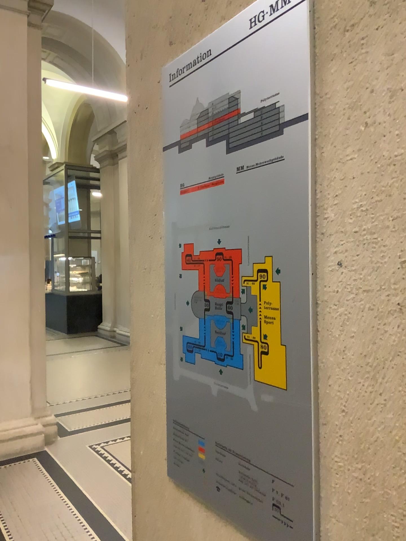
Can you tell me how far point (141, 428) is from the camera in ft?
3.71

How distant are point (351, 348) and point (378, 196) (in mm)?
206

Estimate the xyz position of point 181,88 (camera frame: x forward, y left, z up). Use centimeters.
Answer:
(93, 4, 36)

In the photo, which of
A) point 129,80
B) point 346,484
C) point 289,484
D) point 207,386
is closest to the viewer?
point 346,484

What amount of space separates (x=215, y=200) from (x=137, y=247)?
35cm

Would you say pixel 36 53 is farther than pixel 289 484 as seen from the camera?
Yes

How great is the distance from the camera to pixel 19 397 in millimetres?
4070

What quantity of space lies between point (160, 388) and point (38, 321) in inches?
135

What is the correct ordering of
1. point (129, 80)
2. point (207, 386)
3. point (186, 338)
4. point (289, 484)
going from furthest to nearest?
point (129, 80) → point (186, 338) → point (207, 386) → point (289, 484)

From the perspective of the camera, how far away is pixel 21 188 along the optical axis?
403 centimetres

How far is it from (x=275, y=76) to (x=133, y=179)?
1.72 feet

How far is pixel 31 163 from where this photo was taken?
13.5 ft

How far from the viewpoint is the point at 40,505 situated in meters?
3.07

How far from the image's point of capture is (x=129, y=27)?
3.82 feet

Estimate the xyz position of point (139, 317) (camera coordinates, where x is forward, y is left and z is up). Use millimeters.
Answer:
(1123, 156, -131)

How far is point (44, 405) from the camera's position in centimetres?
425

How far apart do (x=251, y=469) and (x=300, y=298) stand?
0.32 meters

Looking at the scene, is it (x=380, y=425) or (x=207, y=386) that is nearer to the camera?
(x=380, y=425)

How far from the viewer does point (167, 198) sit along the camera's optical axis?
3.23ft

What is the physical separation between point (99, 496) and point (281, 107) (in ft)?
10.6

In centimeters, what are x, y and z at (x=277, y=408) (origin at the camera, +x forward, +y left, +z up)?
(72, -12, -23)

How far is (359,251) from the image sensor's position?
1.97 ft

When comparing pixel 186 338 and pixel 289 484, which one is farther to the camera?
pixel 186 338
